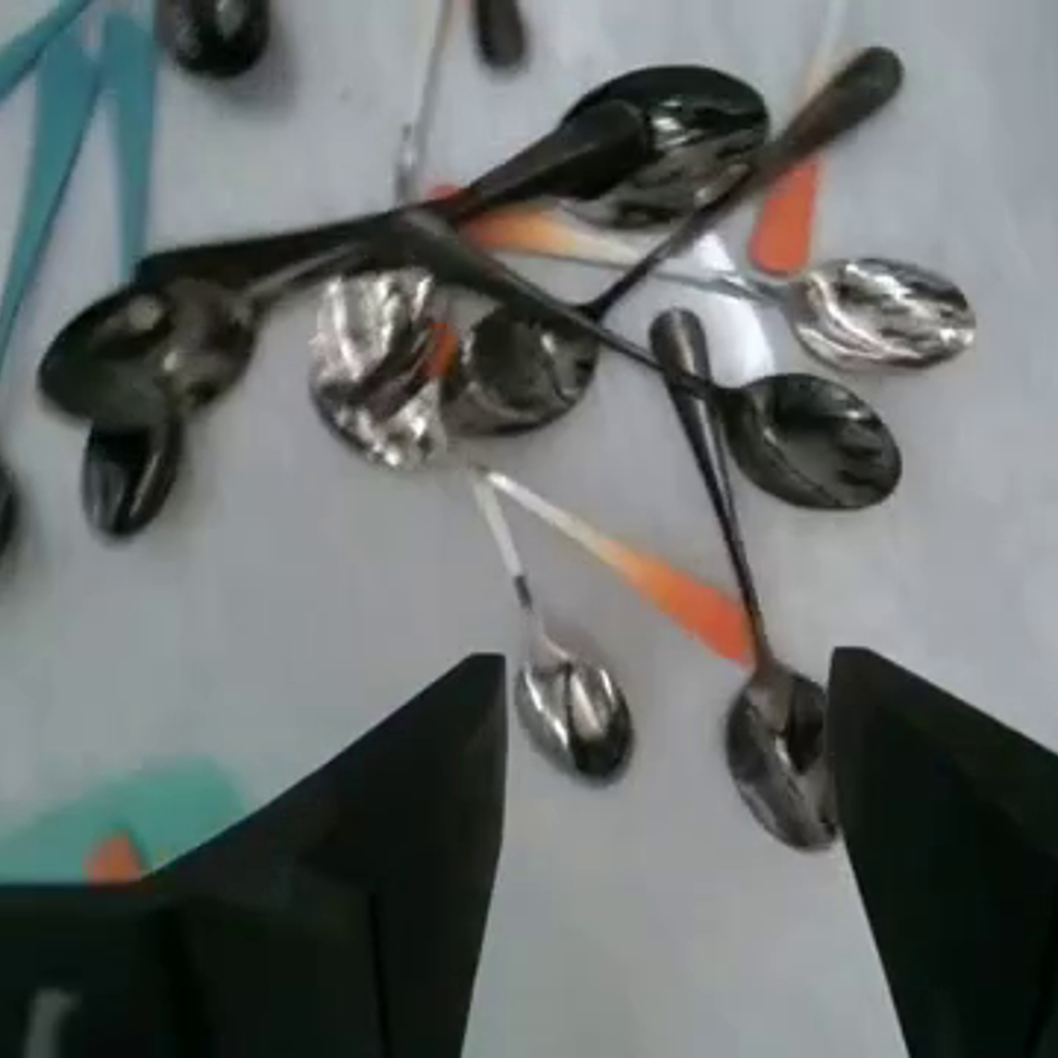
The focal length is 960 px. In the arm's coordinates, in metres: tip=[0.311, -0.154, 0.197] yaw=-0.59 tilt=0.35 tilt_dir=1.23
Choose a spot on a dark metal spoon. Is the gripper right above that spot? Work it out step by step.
Dark metal spoon: at (809, 439)
Spot straight below the gripper: (653, 583)
Error right in the picture ≈ 0.048 m
Error up in the picture ≈ 0.045 m
Picture right, in the arm's axes = (cos(yaw), sin(yaw)) = (cos(-0.59), sin(-0.59)) = (0.831, -0.556)
Picture up, in the arm's axes = (-sin(yaw), cos(yaw)) = (0.556, 0.831)
Move = error right × picture right + error up × picture up = 0.048 × (0.831, -0.556) + 0.045 × (0.556, 0.831) = (0.065, 0.011) m
Goal = tip + move = (0.311, -0.154) + (0.065, 0.011) = (0.376, -0.143) m
Length of the move = √(0.065² + 0.011²) = 0.066 m
Lined up (within 0.02 m)? 0.066 ≥ 0.02, so no
